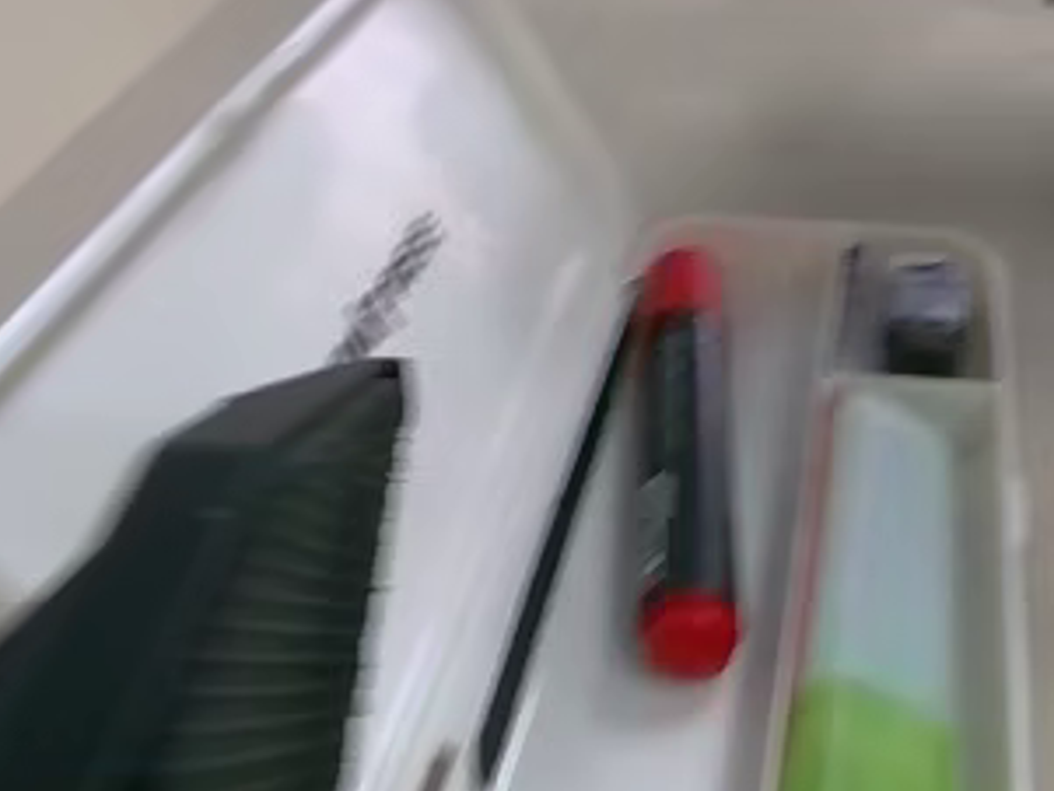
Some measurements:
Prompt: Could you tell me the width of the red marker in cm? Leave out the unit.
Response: 1.7

